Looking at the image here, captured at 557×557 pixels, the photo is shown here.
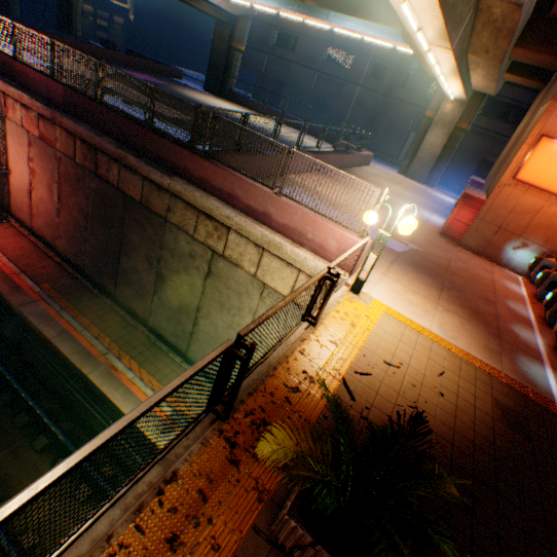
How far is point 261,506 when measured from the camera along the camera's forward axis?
10.9 ft

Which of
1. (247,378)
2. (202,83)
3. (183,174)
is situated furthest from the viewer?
(202,83)

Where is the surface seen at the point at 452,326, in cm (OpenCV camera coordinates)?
(403, 109, 767)

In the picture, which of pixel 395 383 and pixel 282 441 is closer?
pixel 282 441

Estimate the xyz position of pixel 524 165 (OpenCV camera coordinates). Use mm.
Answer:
(8931, -4106, 11691)

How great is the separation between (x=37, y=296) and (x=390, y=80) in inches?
1555

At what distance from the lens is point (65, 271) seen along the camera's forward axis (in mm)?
14196

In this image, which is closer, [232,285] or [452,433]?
[452,433]

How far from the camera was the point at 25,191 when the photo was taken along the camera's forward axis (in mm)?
14609

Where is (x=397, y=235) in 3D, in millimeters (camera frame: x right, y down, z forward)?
(4427, -1619, 12187)

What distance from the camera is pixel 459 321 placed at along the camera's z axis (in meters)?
8.01

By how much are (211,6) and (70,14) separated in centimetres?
2626

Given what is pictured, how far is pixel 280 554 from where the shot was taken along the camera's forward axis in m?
3.08

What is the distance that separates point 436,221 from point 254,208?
37.3 feet

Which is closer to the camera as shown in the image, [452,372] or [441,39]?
[452,372]

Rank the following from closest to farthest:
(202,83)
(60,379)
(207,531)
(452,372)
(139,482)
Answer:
(207,531)
(139,482)
(452,372)
(60,379)
(202,83)

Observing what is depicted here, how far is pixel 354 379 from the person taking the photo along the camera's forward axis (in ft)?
17.1

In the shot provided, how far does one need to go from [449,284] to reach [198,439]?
870 centimetres

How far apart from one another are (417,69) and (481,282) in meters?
31.4

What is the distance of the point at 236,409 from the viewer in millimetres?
4121

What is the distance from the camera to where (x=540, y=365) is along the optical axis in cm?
746

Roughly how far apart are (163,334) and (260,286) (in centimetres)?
524

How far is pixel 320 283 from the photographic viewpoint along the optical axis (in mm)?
5484
